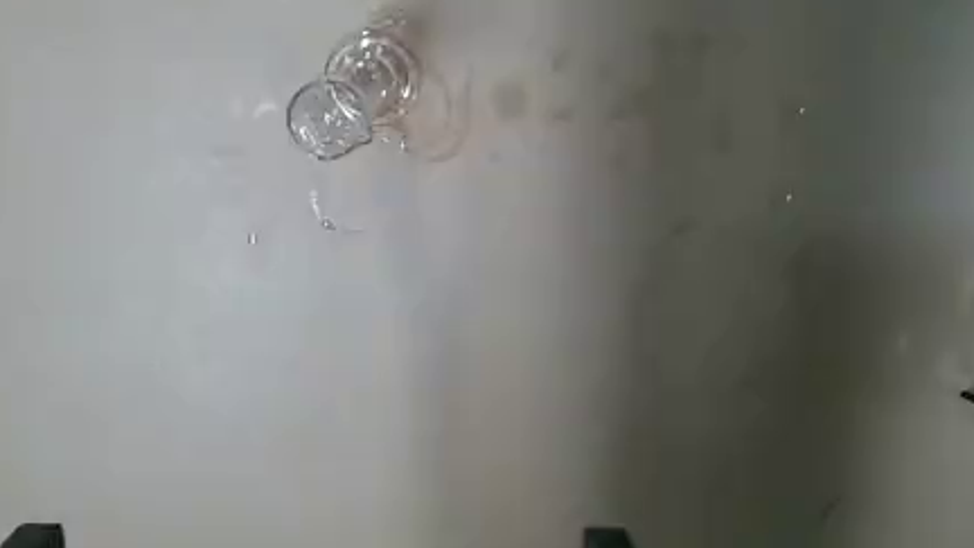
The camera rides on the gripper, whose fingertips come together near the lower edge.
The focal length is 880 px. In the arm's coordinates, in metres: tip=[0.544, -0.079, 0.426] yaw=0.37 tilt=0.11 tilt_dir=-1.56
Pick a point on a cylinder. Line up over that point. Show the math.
Cylinder: at (355, 93)
Going straight down, the gripper lands at: (401, 180)
Error right in the image ≈ -0.030 m
Error up in the image ≈ 0.057 m
Image right, in the arm's axes = (cos(yaw), sin(yaw)) = (cos(0.37), sin(0.37)) = (0.932, 0.362)
Image up, in the arm's axes = (-sin(yaw), cos(yaw)) = (-0.362, 0.932)
Move = error right * image right + error up * image up = -0.030 * (0.932, 0.362) + 0.057 * (-0.362, 0.932) = (-0.049, 0.042) m
New position = tip + move = (0.544, -0.079) + (-0.049, 0.042) = (0.495, -0.037) m
Length of the move = sqrt((-0.049)^2 + 0.042^2) = 0.065 m
Lined up before the move (within 0.02 m)? 0.065 >= 0.02, so no
